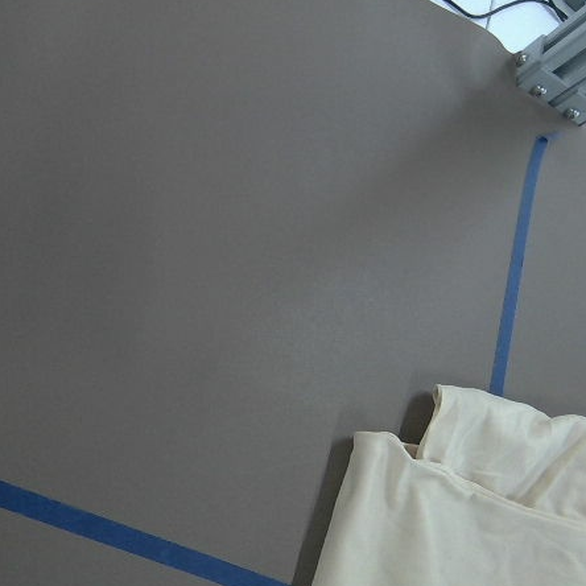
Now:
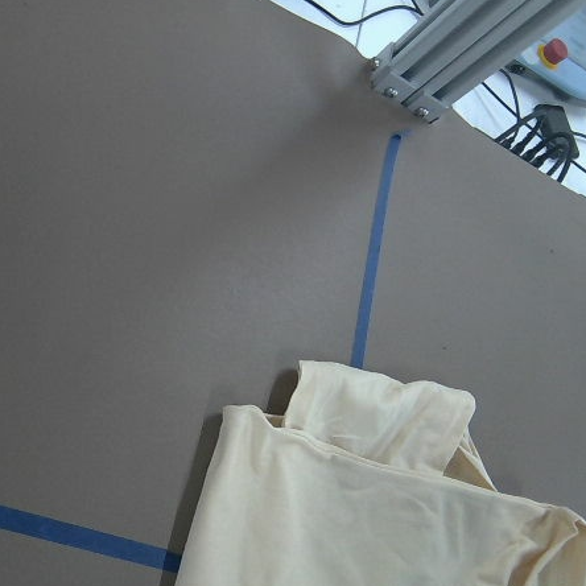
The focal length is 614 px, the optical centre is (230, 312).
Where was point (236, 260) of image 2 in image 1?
[370, 270]
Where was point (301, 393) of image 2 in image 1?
[441, 422]
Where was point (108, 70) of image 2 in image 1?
[241, 62]
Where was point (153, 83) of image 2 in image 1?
[287, 77]
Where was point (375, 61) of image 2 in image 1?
[522, 56]
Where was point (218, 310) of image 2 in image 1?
[350, 324]
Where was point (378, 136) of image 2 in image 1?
[522, 138]
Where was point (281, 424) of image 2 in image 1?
[417, 454]
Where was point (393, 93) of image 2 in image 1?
[542, 91]
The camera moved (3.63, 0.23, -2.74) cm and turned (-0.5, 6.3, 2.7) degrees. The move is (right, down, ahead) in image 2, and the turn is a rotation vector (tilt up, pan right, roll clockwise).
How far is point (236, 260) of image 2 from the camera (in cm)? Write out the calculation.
Same point in image 1: (370, 270)
Lens distortion: small
With the camera's turn undone = (370, 270) rotated by (0.5, -6.3, -2.7) degrees = (298, 261)
Parallax in x = 298 − 236 = 62 px
Pixels from centre = 298 − 230 = 68 px
Depth = (focal length × move right − pixels from centre × move ahead) / parallax = (614 × 3.63 − 68 × (-2.74)) / 62 = (2228.82 − (-186.32)) / 62 = 2415.14 / 62 = 39.0 cm
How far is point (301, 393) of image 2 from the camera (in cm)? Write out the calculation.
Same point in image 1: (441, 422)
Lens distortion: small
With the camera's turn undone = (441, 422) rotated by (0.5, -6.3, -2.7) degrees = (372, 405)
Parallax in x = 372 − 301 = 71 px
Pixels from centre = 372 − 230 = 142 px
Depth = (focal length × move right − pixels from centre × move ahead) / parallax = (614 × 3.63 − 142 × (-2.74)) / 71 = (2228.82 − (-389.08)) / 71 = 2617.9 / 71 = 36.9 cm
